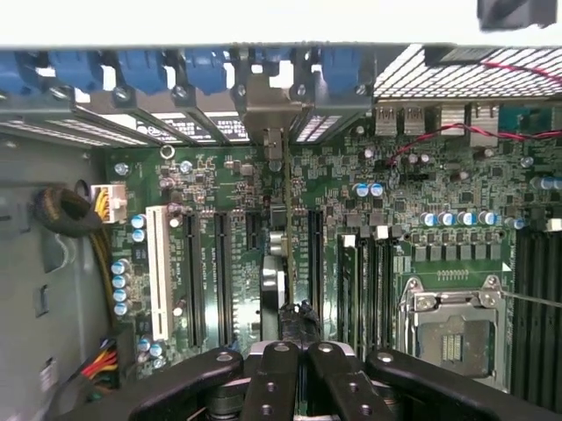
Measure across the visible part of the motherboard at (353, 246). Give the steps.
Actual size ≈ 27.5 cm
Opposite edges: (112, 238), (516, 253)
Size in the image = √((516 - 112)² + (253 - 238)²) = 404 px
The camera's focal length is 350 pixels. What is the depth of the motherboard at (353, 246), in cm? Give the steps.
Depth = focal length · actual size / size in the image = 350 · 27.5 / 404 = 23.8 cm
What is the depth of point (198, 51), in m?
0.10
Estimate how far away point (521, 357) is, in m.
0.24
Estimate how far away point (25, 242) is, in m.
0.16
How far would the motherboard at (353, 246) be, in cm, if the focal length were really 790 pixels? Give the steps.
Depth = focal length · actual size / size in the image = 790 · 27.5 / 404 = 53.8 cm
